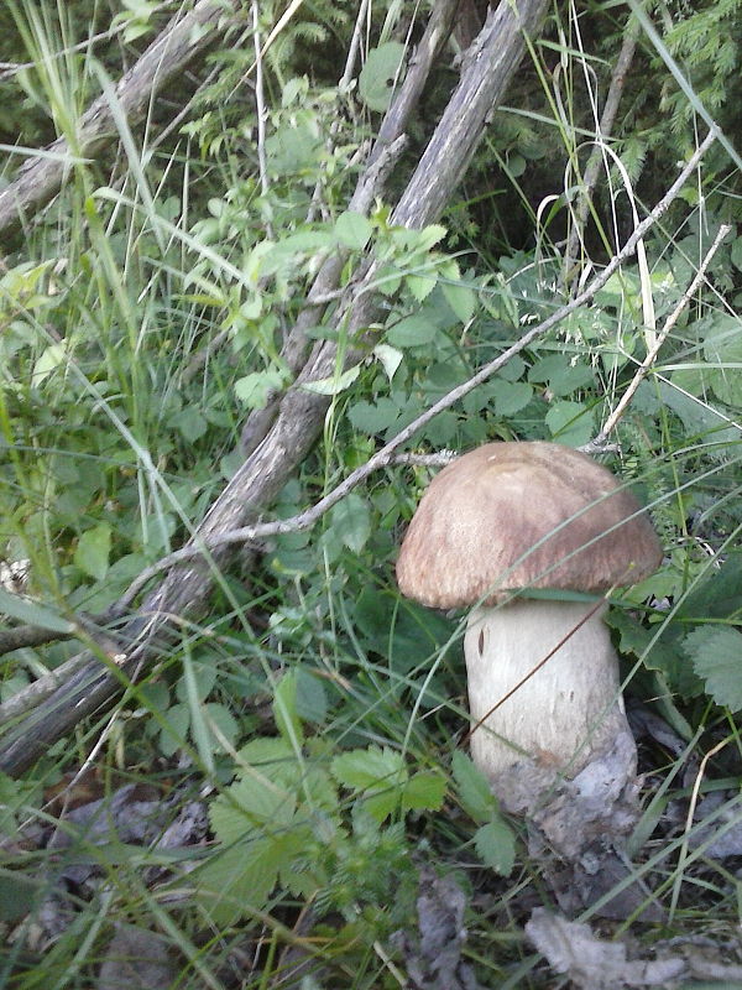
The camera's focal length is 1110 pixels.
the mushroom stem at pixel (548,696)_width	0.065 m
the broad green leaf at pixel (238,880) aperture needed	0.033 m
the mushroom at pixel (521,632) grip opening	0.106 m
the mushroom stem at pixel (548,696) z distance from camera	0.478 m
the brown mushroom cap at pixel (518,519) longest visible dimension	0.099 m
